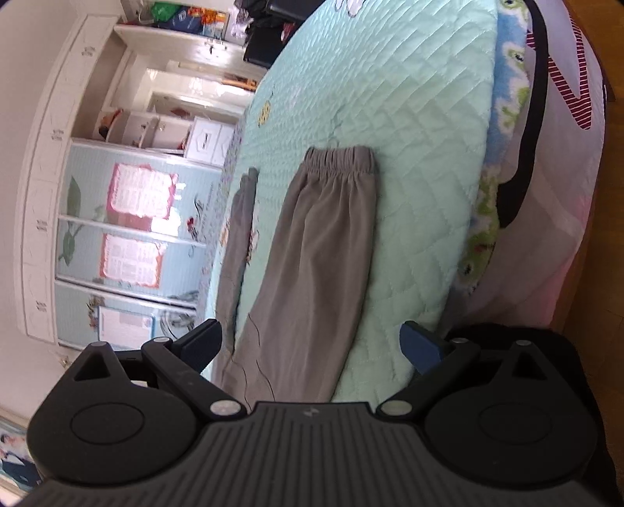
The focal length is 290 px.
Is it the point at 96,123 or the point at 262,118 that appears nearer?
the point at 262,118

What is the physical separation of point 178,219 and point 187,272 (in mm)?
522

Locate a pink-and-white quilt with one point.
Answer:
[546,194]

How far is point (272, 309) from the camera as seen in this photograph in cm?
29.2

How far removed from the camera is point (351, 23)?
24.9cm

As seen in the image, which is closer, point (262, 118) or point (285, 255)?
point (285, 255)

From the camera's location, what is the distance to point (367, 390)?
0.547 ft

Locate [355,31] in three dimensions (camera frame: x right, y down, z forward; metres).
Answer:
(0.045, -0.238, 0.239)

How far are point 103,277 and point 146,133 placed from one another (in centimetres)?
145.3

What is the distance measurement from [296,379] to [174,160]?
8.508 feet

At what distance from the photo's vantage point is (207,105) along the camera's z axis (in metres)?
3.655

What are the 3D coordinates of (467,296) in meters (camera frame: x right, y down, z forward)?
(0.088, 0.023, 0.149)

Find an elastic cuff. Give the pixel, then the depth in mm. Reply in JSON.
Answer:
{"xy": [339, 160], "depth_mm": 214}

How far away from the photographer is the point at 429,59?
0.467 ft

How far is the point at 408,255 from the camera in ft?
0.513

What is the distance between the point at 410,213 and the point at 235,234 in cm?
49.2

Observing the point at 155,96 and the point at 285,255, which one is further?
the point at 155,96

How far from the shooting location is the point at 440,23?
0.132 metres

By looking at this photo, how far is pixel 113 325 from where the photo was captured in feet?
7.910

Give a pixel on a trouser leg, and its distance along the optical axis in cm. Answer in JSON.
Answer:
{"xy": [312, 265], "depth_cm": 20.7}
